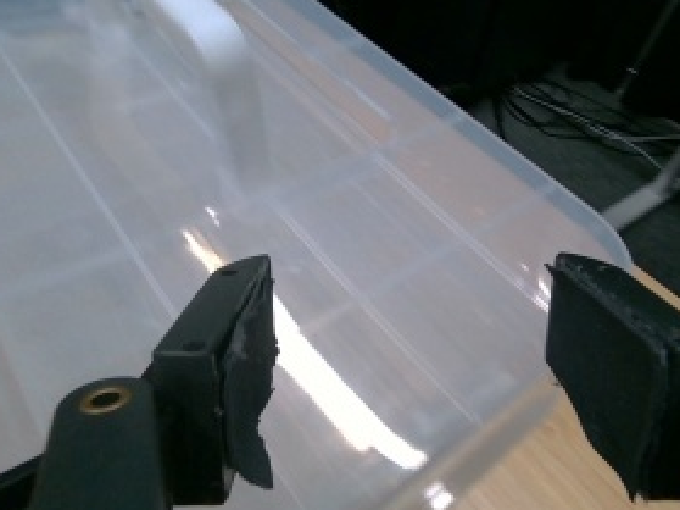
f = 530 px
pixel (427,67) depth value (cm): 171.9
pixel (447,486) camera distance (cm): 28.6
direct distance pixel (539,57)–pixel (676,240) (cm): 81.5
farther one between pixel (583,389) and pixel (539,57): pixel (539,57)
